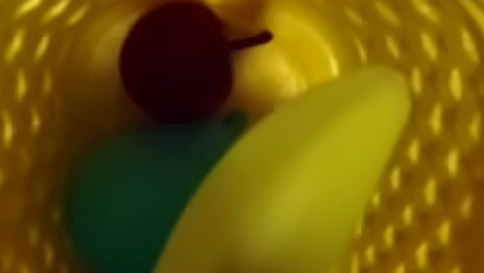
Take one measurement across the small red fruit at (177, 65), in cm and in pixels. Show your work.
True span ≈ 4.5 cm
Edge pixels: (145, 111), (215, 14)
Apparent span = √((215 − 145)² + (111 − 14)²) = 120 px
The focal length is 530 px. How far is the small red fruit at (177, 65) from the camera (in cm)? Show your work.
Depth = focal length × true span / apparent span = 530 × 4.5 / 120 = 19.9 cm
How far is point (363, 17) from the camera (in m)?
0.202
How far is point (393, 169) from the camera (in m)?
0.222
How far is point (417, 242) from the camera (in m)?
0.214
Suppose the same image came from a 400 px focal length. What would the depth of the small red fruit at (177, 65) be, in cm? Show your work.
Depth = focal length × true span / apparent span = 400 × 4.5 / 120 = 15.0 cm
